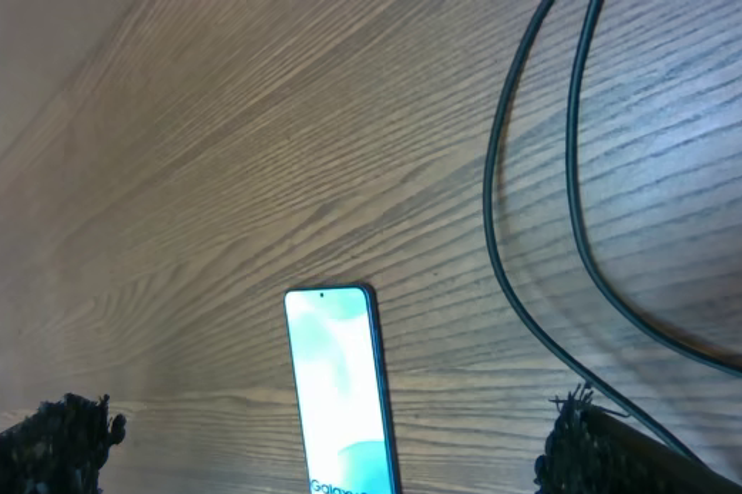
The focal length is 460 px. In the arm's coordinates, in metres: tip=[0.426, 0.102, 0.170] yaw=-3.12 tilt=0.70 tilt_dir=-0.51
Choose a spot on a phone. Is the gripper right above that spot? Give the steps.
Phone: pixel (332, 319)
Spot straight below the gripper: (539, 296)
Error right in the image ≈ -0.128 m
Error up in the image ≈ -0.030 m
Image right, in the arm's axes = (cos(yaw), sin(yaw)) = (cos(-3.12), sin(-3.12)) = (-1.000, -0.022)
Image up, in the arm's axes = (-sin(yaw), cos(yaw)) = (0.022, -1.000)
Move = error right * image right + error up * image up = -0.128 * (-1.000, -0.022) + (-0.030) * (0.022, -1.000) = (0.127, 0.033) m
Goal = tip + move = (0.426, 0.102) + (0.127, 0.033) = (0.553, 0.135) m
Distance to move = sqrt(0.127^2 + 0.033^2) = 0.131 m
Lined up (within 0.02 m)? 0.131 >= 0.02, so no
